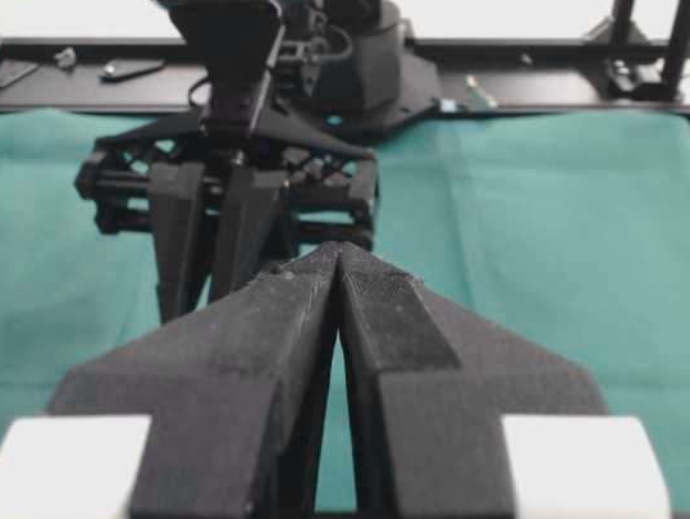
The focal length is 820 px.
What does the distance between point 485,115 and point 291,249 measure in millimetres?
388

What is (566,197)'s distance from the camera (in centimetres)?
59.8

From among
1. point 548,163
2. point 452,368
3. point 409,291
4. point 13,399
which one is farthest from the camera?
point 548,163

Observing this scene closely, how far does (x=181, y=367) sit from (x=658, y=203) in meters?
0.587

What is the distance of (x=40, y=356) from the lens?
474 mm

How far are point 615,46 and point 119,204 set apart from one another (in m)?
0.583

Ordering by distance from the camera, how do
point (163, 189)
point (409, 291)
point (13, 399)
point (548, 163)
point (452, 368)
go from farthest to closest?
point (548, 163), point (13, 399), point (163, 189), point (409, 291), point (452, 368)

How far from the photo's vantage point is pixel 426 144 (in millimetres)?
648

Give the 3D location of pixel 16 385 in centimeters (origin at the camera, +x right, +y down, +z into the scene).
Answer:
(-18.6, 7.1, 45.7)

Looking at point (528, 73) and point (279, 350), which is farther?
point (528, 73)

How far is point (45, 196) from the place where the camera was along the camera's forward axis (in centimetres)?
58.9

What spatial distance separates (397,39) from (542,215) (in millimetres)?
188

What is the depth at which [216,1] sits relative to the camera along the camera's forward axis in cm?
30.3

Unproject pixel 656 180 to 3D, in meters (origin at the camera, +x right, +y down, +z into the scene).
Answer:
(0.234, -0.060, 0.616)

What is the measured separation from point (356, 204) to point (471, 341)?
0.269 meters

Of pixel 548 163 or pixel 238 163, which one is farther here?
pixel 548 163

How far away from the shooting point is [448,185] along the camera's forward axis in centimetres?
60.8

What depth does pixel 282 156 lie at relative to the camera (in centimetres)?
34.8

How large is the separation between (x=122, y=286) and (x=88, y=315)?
0.099 feet

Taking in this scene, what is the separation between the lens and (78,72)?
737 mm

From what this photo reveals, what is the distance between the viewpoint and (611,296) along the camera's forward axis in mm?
520

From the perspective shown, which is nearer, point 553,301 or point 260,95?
point 260,95

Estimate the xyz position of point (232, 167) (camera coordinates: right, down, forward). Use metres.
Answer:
(-0.045, -0.037, 0.327)
